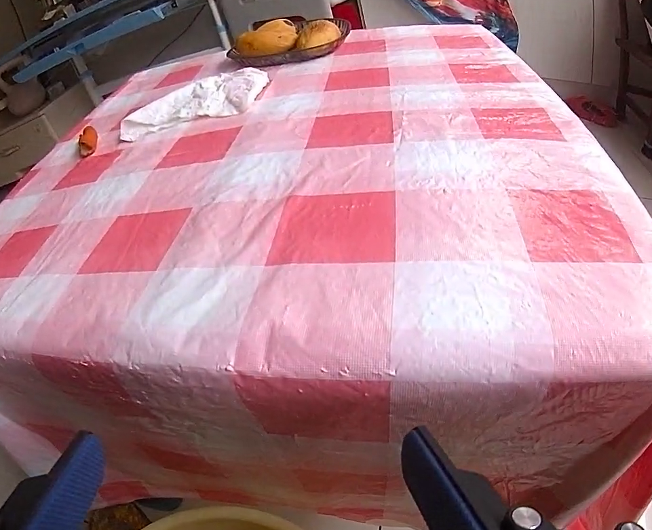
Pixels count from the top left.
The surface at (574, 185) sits 0.18 metres from the camera.
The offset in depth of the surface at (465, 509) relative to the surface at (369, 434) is -0.09 metres.
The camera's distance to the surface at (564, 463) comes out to 0.16 metres.
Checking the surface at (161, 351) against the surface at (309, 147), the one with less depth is the surface at (161, 351).
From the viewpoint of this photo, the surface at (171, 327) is 0.16 metres away.
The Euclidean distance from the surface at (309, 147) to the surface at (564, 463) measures 0.22 metres.
